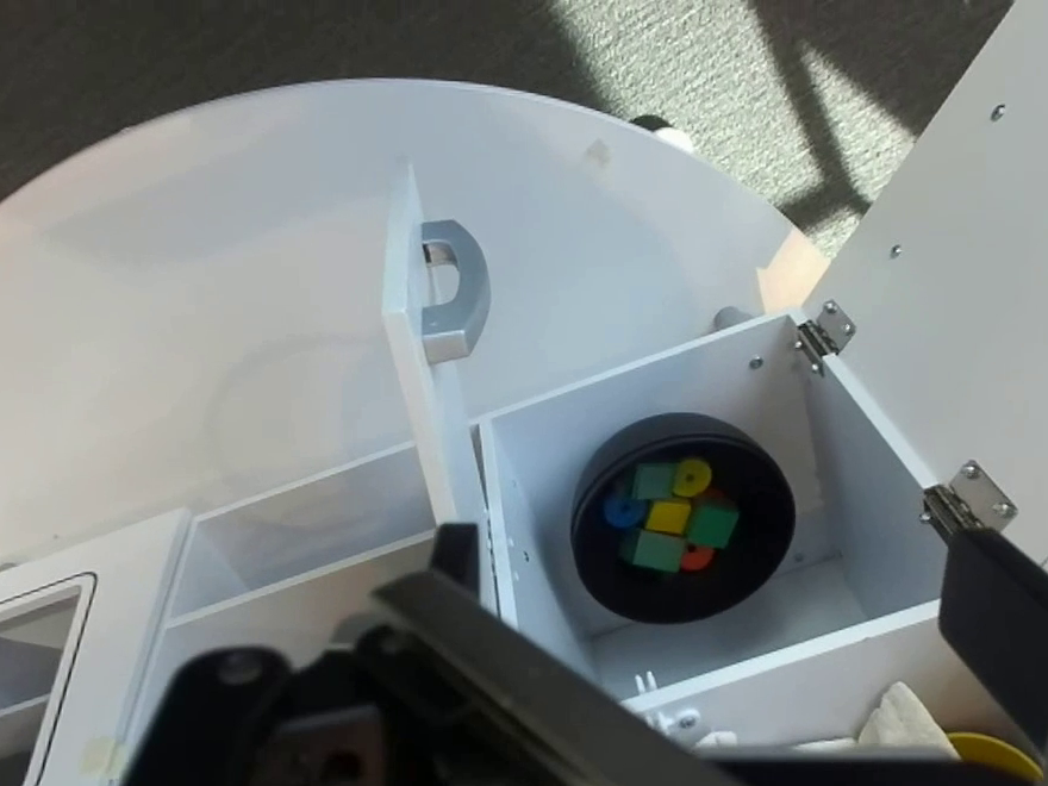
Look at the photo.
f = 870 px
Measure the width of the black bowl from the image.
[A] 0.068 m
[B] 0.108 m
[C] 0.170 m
[C] 0.170 m
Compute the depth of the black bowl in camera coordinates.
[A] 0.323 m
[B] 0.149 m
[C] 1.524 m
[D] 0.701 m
[D] 0.701 m
